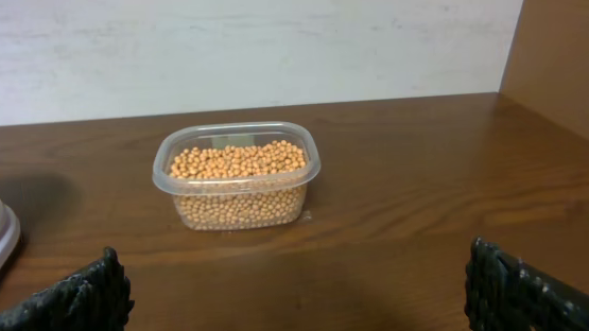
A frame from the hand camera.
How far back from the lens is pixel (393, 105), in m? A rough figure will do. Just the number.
0.63
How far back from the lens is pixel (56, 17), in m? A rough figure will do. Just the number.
0.48
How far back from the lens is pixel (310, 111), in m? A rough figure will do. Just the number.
0.60
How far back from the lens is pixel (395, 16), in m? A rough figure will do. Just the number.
0.57
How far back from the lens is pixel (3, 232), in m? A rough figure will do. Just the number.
0.31
